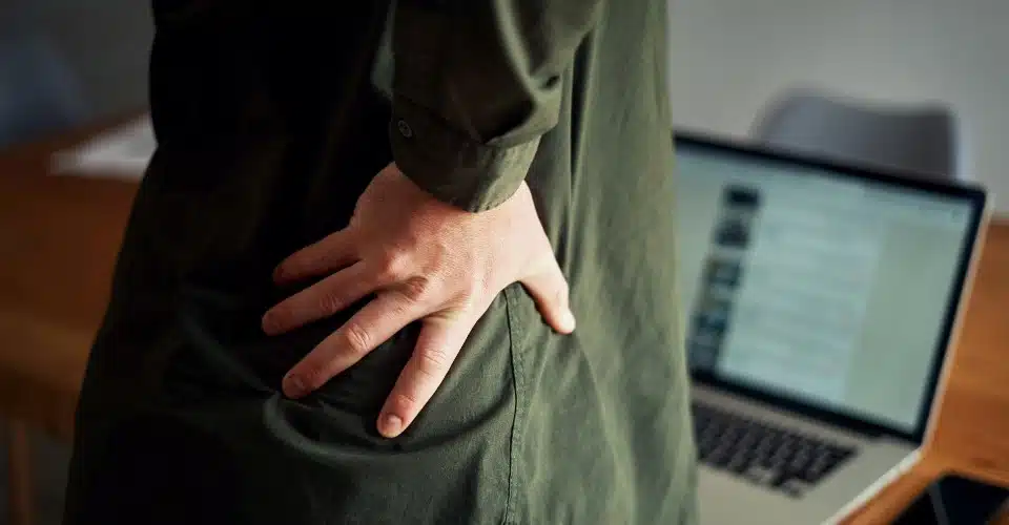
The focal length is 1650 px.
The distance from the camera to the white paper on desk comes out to 8.0 ft.
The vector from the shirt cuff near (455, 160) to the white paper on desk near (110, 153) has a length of 4.8 ft.
